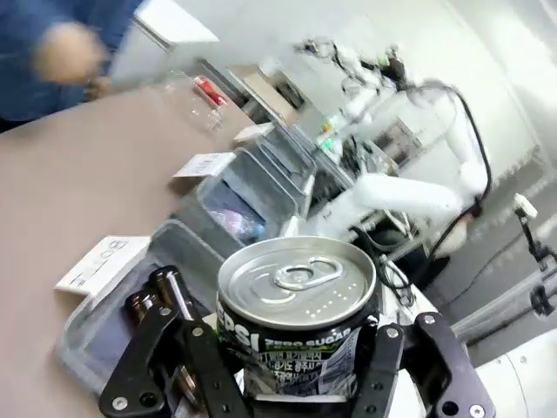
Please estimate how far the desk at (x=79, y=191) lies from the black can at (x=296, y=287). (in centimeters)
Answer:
Roughly 52.8 centimeters.
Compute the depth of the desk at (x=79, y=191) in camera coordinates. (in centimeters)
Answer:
The desk at (x=79, y=191) sits about 48.6 centimeters away.
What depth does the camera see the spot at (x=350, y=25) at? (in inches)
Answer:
The depth is 112.6 inches.
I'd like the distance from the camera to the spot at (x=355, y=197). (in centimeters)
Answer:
Depth: 102.2 centimeters.
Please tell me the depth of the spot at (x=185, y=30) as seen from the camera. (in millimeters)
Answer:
1351 millimeters from the camera.
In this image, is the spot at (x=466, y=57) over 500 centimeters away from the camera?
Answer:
no
